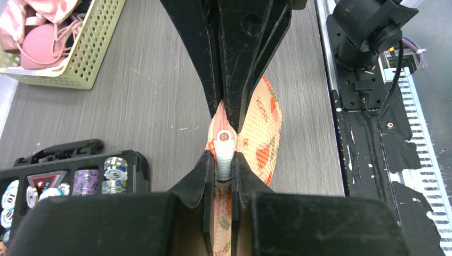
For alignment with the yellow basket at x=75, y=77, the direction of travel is left.
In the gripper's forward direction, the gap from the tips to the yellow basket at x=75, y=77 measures 29.3 centimeters.
